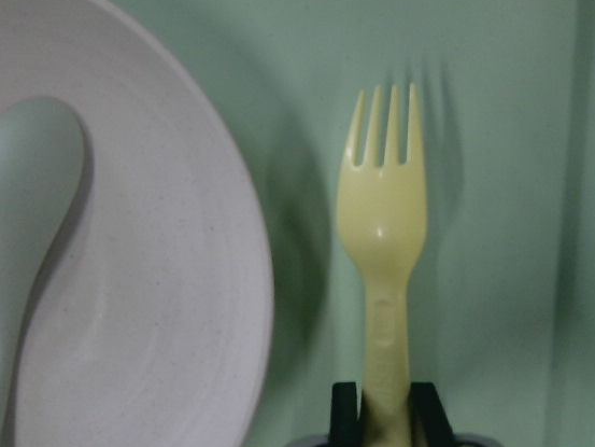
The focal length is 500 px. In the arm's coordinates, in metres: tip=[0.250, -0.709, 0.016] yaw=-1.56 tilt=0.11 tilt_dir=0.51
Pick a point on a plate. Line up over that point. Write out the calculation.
Plate: pixel (146, 341)
Where the gripper would land: (383, 415)
Offset right in the image ≈ -0.082 m
Offset up in the image ≈ 0.023 m
Image right, in the arm's axes = (cos(yaw), sin(yaw)) = (cos(-1.56), sin(-1.56)) = (0.011, -1.000)
Image up, in the arm's axes = (-sin(yaw), cos(yaw)) = (1.000, 0.011)
Move = offset right · image right + offset up · image up = -0.082 · (0.011, -1.000) + 0.023 · (1.000, 0.011) = (0.022, 0.082) m
New position = tip + move = (0.250, -0.709) + (0.022, 0.082) = (0.272, -0.627) m
Length of the move = √(0.022² + 0.082²) = 0.085 m
Lined up to begin with (within 0.02 m)? 0.085 ≥ 0.02, so no
